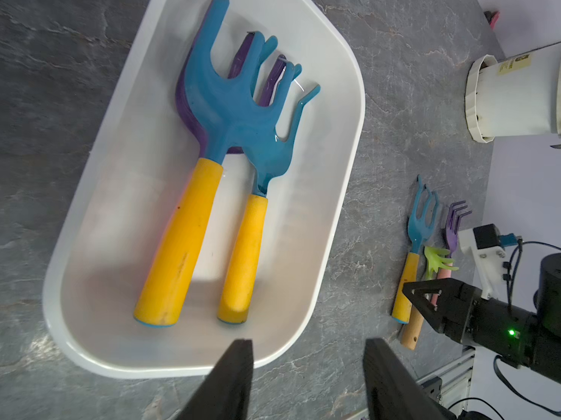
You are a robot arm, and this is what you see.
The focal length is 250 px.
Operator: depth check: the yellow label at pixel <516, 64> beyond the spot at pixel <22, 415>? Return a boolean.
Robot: True
